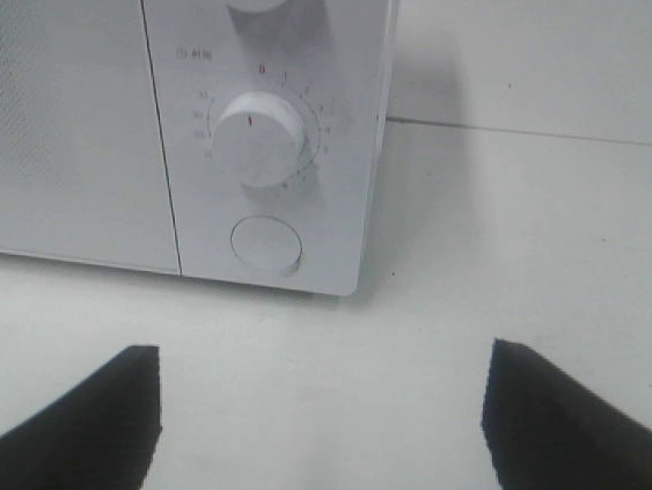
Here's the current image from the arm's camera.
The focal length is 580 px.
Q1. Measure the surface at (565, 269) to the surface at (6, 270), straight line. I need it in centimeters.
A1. 33 cm.

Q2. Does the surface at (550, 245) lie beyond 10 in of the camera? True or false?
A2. True.

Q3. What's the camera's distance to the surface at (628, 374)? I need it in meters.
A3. 0.29 m.

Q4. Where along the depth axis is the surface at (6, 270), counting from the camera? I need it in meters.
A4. 0.33 m.

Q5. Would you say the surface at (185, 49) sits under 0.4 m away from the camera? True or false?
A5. True.

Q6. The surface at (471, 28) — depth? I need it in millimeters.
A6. 712 mm.

